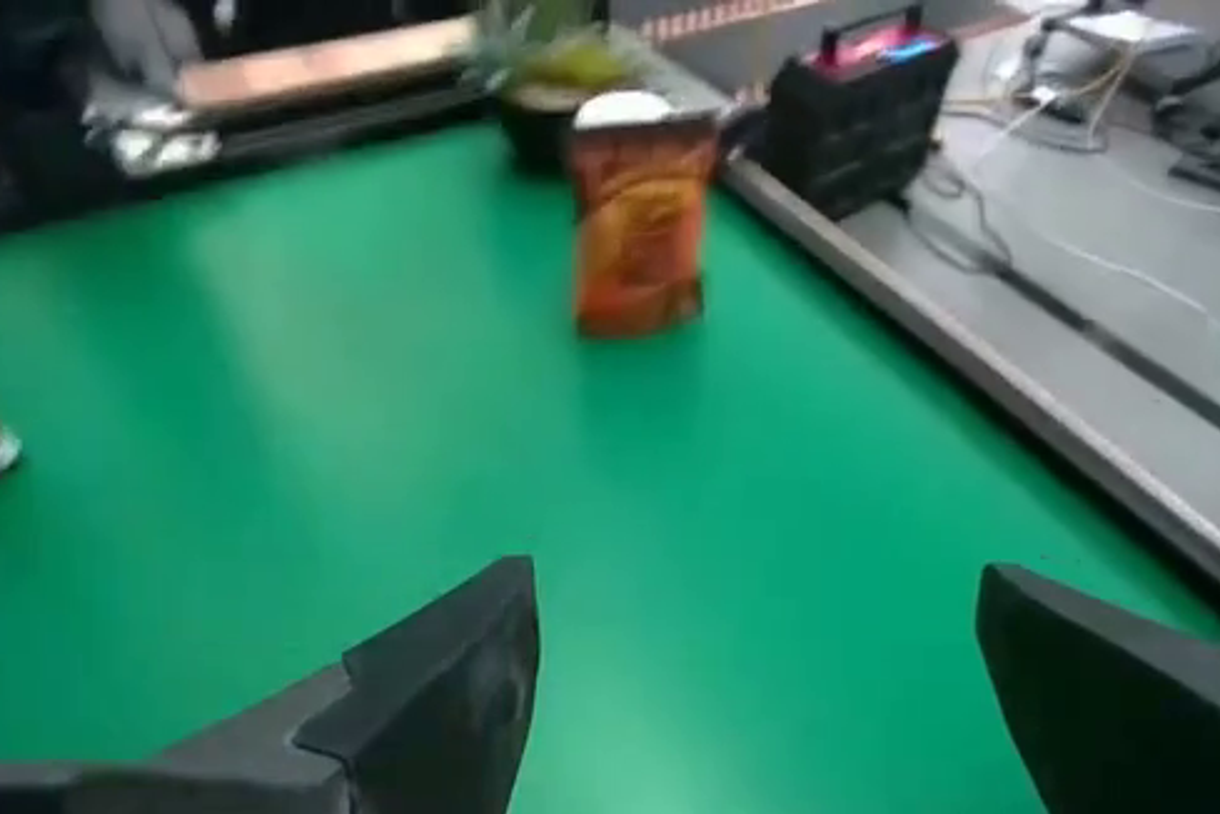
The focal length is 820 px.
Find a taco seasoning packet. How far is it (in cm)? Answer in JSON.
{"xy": [639, 146], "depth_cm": 39.0}
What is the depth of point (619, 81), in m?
0.533
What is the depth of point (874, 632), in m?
0.361
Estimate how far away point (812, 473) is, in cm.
41.5
